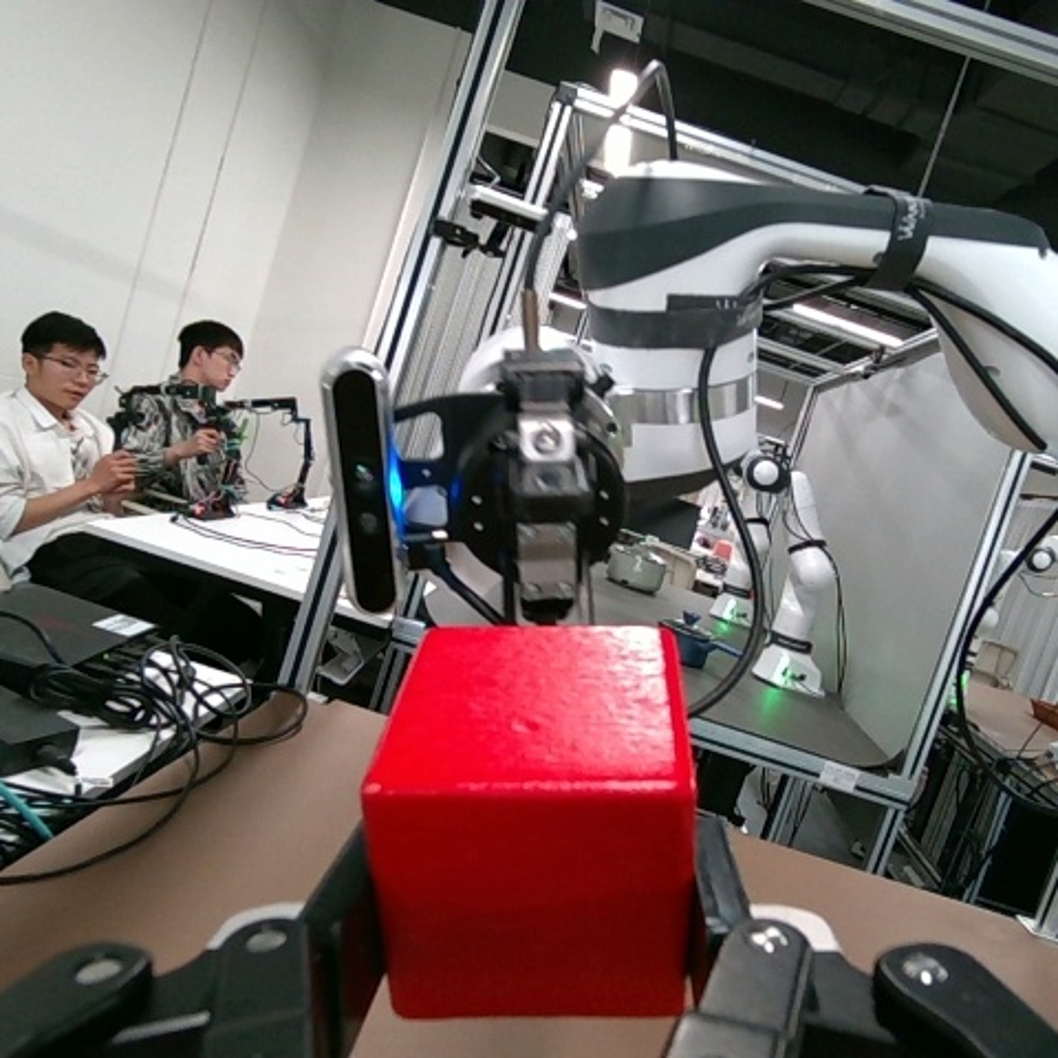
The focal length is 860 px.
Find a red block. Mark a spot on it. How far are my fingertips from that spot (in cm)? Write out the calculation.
Where the fingertips would meet: at (539, 861), depth ≈ 16.4 cm
Red block: at (530, 781), depth ≈ 12.2 cm
Ahead = object depth − fingertip depth = 12.2 − 16.4 = -4.2 cm
Right of the fingertips ≈ 0.1 cm
Down from the fingertips ≈ -2.8 cm
Total distance = √(ahead² + right² + down²) = √((-4.2)² + 0.1² + (-2.8)²) = 5.0 cm
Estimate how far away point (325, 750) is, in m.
1.083
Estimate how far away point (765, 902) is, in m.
1.063
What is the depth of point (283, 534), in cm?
242.4
